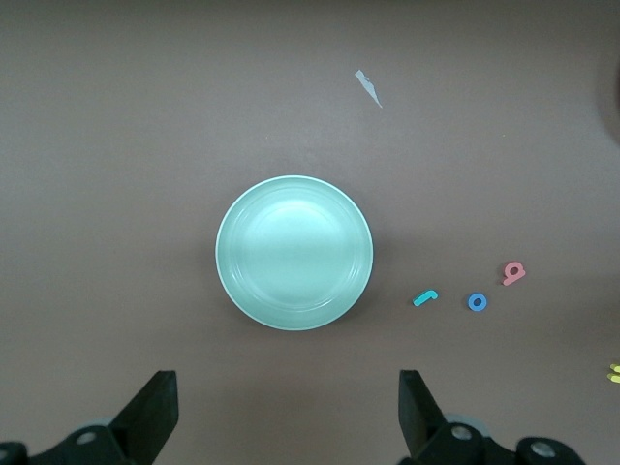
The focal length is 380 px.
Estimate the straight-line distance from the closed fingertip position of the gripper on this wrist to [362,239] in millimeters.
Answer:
324

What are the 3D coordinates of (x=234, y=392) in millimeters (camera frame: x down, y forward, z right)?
(219, 525, -110)

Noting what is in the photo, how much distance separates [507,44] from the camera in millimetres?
462

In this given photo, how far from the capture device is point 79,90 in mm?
470

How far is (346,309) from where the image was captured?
0.48 meters

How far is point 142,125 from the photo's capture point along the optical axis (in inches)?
18.74

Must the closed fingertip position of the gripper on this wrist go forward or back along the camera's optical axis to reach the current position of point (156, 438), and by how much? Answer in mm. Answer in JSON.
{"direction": "back", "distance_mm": 34}

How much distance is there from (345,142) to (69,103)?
354 millimetres

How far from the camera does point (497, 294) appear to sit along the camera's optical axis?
1.657 feet

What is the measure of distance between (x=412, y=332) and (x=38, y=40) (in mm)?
609

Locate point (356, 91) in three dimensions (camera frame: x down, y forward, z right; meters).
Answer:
(-0.182, 0.470, 0.054)

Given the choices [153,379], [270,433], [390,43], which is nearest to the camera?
[153,379]

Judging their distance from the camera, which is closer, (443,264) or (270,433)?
(443,264)

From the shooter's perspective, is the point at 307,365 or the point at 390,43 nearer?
the point at 390,43

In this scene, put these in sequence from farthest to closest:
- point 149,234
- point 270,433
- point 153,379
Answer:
point 270,433 > point 149,234 > point 153,379

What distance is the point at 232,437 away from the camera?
53.4 centimetres

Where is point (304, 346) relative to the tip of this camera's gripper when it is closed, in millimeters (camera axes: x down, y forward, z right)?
(88, 351, -1)

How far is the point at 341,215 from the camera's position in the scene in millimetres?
479

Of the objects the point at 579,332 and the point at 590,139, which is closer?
the point at 590,139

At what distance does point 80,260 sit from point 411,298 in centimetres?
44.7

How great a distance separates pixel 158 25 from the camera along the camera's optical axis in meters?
0.46

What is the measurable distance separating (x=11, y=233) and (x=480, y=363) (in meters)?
0.66

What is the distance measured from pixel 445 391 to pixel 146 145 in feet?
1.71

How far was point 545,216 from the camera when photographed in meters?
0.49

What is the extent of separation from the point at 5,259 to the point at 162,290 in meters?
0.21

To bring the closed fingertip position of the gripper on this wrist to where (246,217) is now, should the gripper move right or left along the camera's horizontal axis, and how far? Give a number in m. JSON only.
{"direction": "left", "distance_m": 0.075}

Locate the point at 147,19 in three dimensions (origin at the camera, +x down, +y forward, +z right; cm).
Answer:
(-26.8, 45.9, -20.4)
